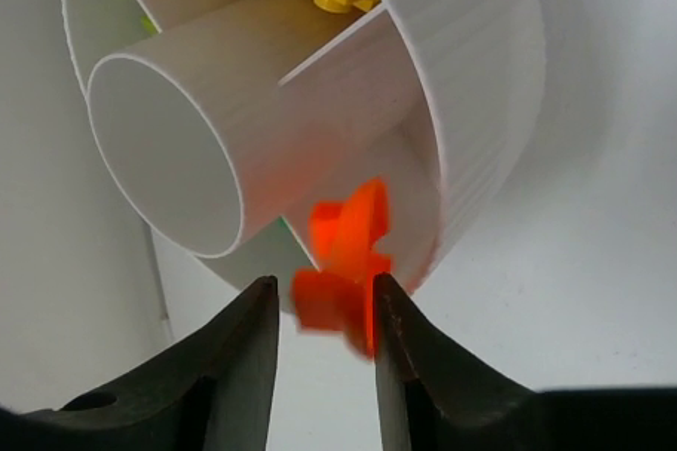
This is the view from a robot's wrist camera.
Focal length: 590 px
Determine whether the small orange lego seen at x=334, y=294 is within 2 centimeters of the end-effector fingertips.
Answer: Yep.
